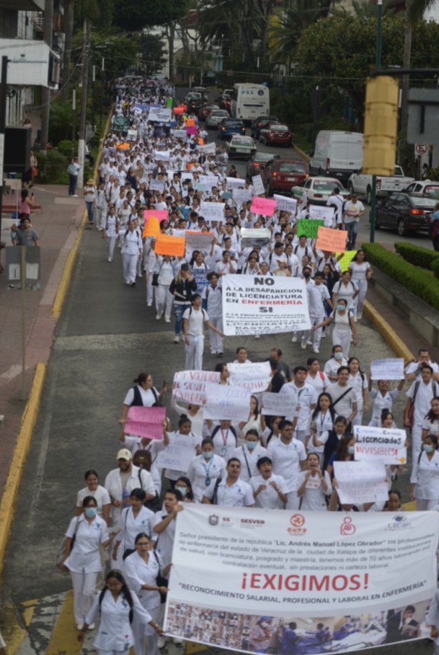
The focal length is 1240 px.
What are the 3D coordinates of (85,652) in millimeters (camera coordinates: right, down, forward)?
(-1176, 2856, 10949)

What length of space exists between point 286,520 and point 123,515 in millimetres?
1693

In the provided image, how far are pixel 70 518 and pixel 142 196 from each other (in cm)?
1966

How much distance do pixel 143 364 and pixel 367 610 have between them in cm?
1041

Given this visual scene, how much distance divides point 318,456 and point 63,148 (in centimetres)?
3805

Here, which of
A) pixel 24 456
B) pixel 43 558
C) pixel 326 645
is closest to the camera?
pixel 326 645

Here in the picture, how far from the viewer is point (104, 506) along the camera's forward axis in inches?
461

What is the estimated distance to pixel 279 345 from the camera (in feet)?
70.9

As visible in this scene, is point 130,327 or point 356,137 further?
point 356,137

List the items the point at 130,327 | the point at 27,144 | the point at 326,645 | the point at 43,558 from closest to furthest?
the point at 326,645, the point at 43,558, the point at 27,144, the point at 130,327

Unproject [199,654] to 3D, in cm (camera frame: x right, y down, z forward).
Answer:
(-18, 288, 1098)

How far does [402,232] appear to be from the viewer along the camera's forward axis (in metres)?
37.1

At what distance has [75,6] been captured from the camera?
178 ft

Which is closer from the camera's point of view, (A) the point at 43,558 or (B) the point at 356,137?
(A) the point at 43,558

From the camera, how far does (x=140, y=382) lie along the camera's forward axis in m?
14.3

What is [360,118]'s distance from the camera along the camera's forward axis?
6485cm

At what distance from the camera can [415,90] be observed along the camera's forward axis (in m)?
9.52

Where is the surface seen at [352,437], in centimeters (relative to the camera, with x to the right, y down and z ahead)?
(138, 114, 1290)

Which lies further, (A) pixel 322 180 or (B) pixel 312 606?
(A) pixel 322 180

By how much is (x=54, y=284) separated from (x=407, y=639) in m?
16.5

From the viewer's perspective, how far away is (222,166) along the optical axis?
4683 cm

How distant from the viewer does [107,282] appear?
26.9m

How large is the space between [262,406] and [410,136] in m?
5.85
